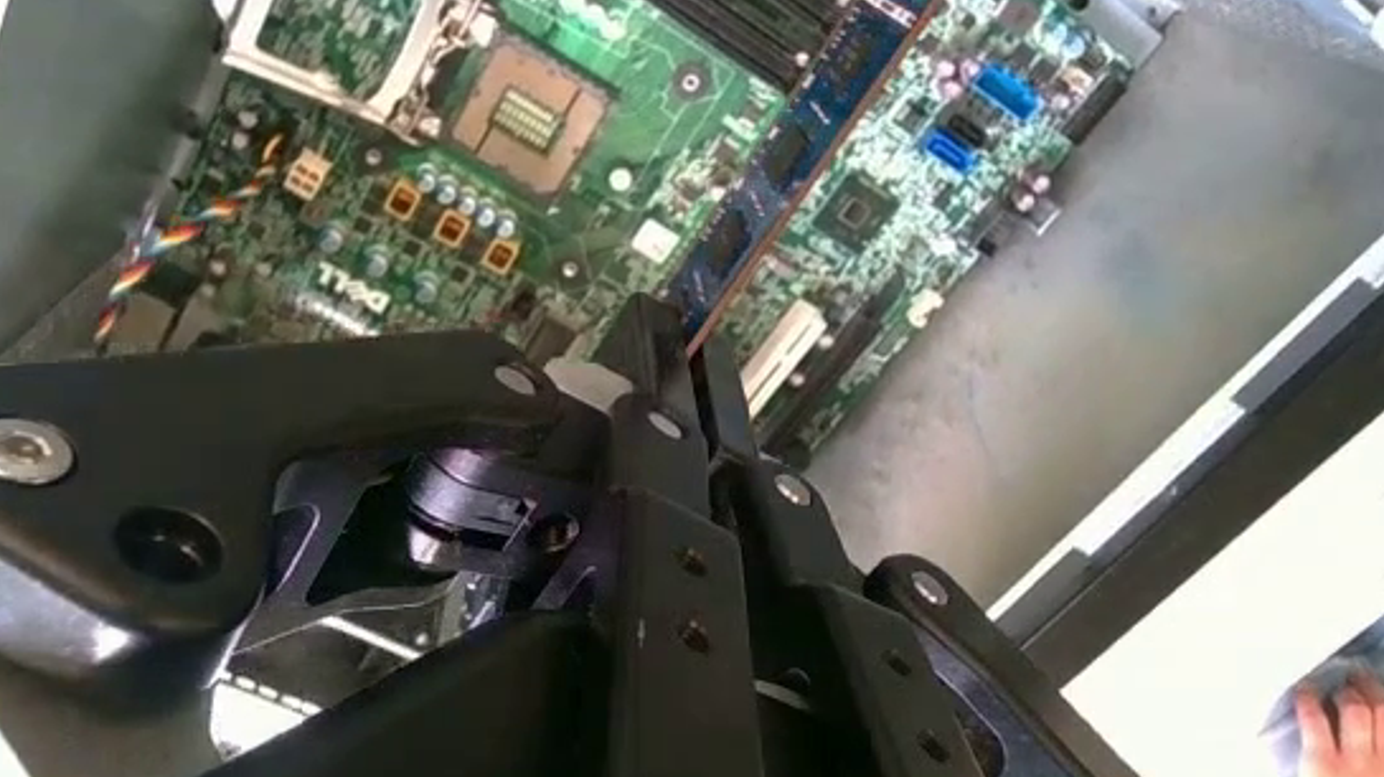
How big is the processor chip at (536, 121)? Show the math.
Real size ≈ 3.9 cm
Edge pixels: (475, 84), (582, 149)
Size in pixels = sqrt((582 - 475)^2 + (149 - 84)^2) = 125 px
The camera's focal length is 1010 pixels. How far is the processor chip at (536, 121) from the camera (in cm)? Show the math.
Depth = focal length * real size / size in pixels = 1010 * 3.9 / 125 = 31.5 cm
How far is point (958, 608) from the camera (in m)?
0.115
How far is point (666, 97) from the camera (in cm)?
32.2
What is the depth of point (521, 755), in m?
0.073
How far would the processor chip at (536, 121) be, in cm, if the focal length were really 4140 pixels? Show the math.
Depth = focal length * real size / size in pixels = 4140 * 3.9 / 125 = 129.2 cm
